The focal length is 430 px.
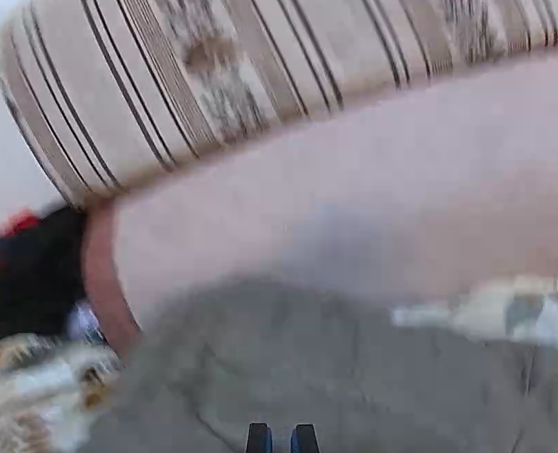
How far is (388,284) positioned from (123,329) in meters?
0.333

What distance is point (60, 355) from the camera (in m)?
0.535

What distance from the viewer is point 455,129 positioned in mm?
392

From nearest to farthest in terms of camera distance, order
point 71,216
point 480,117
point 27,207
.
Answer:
point 480,117 < point 71,216 < point 27,207

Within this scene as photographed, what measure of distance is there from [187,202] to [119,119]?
132mm

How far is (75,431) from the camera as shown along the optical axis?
42.1cm

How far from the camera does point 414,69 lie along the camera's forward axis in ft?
1.402

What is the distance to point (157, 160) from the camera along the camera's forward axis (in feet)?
1.579

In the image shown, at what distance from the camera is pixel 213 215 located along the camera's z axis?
0.455 meters

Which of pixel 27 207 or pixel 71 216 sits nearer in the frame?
pixel 71 216

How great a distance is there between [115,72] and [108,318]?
0.315m

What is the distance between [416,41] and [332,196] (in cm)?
20.1

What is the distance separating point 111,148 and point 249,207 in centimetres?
19.0

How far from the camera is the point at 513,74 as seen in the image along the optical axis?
0.398 m

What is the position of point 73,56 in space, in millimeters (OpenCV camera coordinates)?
(-245, -223, 453)

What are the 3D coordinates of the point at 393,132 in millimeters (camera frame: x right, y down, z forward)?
(114, -98, 414)

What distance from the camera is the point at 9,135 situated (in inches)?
28.98

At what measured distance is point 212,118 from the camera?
1.509ft

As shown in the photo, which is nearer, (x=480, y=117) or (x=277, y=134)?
(x=480, y=117)

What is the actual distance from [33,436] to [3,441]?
0.211 ft

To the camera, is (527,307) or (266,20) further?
(266,20)

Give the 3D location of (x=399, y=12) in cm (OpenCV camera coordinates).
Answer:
(12.6, -23.9, 40.8)

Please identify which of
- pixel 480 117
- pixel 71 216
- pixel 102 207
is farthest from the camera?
pixel 71 216
